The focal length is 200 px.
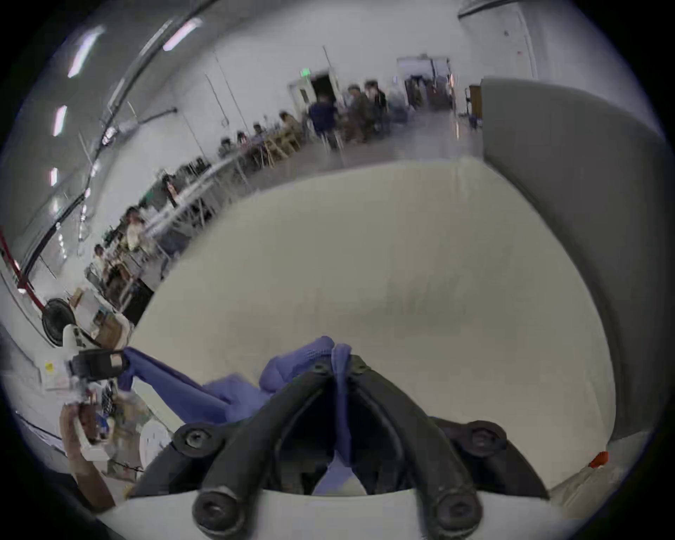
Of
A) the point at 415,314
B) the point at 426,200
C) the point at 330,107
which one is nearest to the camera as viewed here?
the point at 415,314

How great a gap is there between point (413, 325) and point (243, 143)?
564.8 cm

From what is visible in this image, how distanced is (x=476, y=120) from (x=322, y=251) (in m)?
5.527

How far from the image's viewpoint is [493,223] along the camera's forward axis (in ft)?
1.766

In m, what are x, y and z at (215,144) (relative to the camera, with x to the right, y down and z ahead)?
(-4.923, -5.096, 6.059)

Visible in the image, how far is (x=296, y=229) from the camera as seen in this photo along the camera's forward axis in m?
0.828

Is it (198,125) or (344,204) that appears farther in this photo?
(198,125)

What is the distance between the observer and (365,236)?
0.670m

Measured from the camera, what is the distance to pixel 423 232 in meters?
0.604

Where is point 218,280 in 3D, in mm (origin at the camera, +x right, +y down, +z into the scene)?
(-509, 41, 761)

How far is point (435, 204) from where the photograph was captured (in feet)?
2.257

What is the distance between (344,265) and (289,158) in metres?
4.809

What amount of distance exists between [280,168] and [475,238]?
4370mm

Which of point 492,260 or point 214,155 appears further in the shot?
point 214,155

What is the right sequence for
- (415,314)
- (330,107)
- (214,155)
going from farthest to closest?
(214,155) > (330,107) > (415,314)

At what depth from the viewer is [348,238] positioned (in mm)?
688

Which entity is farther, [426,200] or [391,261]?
[426,200]

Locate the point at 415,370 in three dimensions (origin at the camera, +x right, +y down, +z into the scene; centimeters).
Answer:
(15.7, 20.1, 34.9)

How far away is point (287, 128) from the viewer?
167.52 inches

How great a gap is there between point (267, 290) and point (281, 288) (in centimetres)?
5.3

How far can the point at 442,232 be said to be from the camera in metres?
0.579

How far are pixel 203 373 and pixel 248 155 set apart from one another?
5.386 metres

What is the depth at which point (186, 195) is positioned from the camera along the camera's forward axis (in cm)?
143.1
